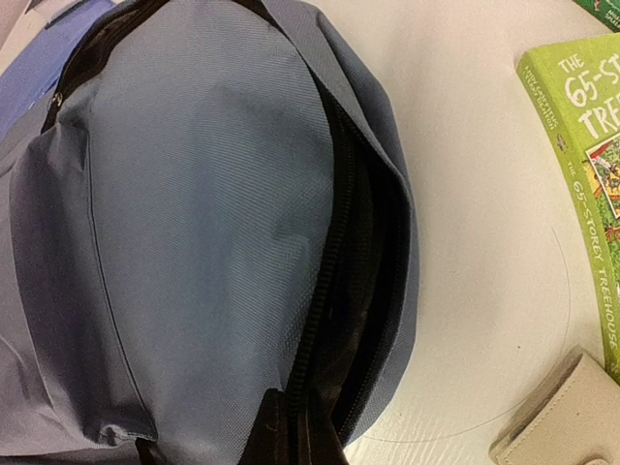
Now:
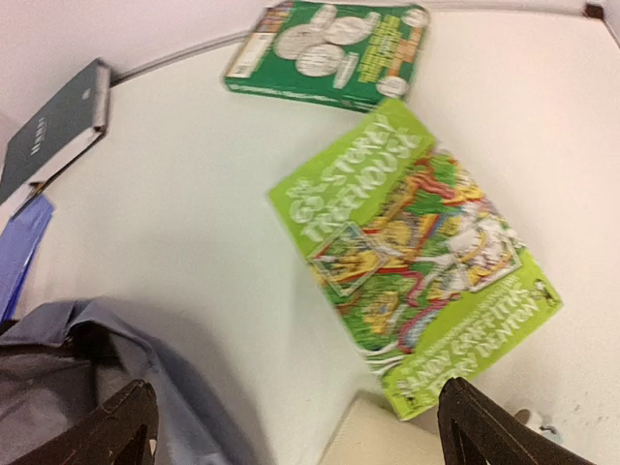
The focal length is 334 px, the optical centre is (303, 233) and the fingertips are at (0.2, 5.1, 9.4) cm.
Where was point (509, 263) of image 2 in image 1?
out of view
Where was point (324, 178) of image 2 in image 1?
[601, 69]
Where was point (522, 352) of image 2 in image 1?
out of view
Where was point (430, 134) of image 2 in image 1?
out of view
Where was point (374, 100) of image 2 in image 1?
out of view
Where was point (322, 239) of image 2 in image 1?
[597, 136]
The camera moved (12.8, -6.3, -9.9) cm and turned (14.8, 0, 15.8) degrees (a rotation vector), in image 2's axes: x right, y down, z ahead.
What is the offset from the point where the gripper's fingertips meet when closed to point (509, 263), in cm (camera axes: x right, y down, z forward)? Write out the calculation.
Match in image 1: out of view, so can't triangulate
Depth by eye ≈ 18.8 cm
Right of the camera ≈ 13.3 cm
Down from the camera ≈ 2.0 cm
From the fingertips = (right, down, depth) - fingertips = (13.3, 2.0, 18.8) - (0.2, 5.1, 9.4) = (13.1, -3.1, 9.4) cm
Is that point where the fingertips would close? no
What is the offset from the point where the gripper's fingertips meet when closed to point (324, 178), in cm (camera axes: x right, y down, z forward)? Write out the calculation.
Match in image 1: (601, 69)
Lens distortion: too large to triangulate
Depth by eye ≈ 24.8 cm
Right of the camera = (x - centre x) × depth / focal length = (324 - 303) × 24.8 / 334 = 1.6 cm
Down from the camera = (y - centre y) × depth / focal length = (178 - 233) × 24.8 / 334 = -4.1 cm
From the fingertips = (right, down, depth) - fingertips = (1.6, -4.1, 24.8) - (0.2, 5.1, 9.4) = (1.4, -9.2, 15.4) cm
Is that point where the fingertips would close? no
